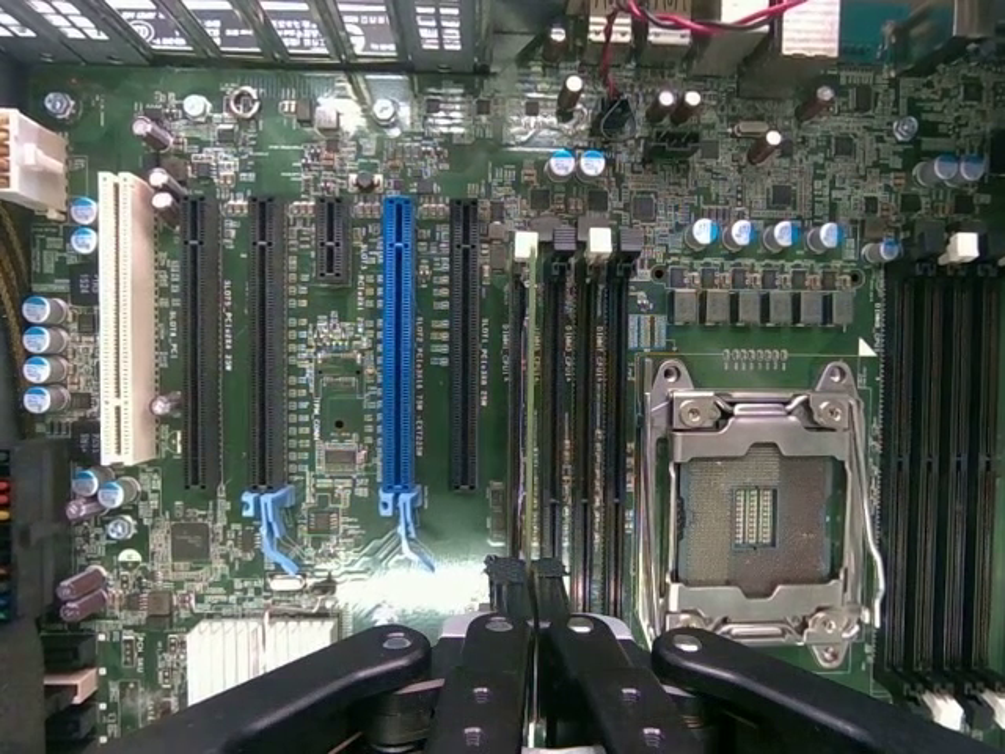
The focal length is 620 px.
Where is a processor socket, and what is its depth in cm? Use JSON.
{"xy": [756, 534], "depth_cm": 20.2}
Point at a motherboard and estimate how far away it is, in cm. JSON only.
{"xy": [382, 338], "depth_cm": 19.7}
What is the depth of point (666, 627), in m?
0.199
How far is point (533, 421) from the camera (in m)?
0.192
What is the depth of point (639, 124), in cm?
19.9
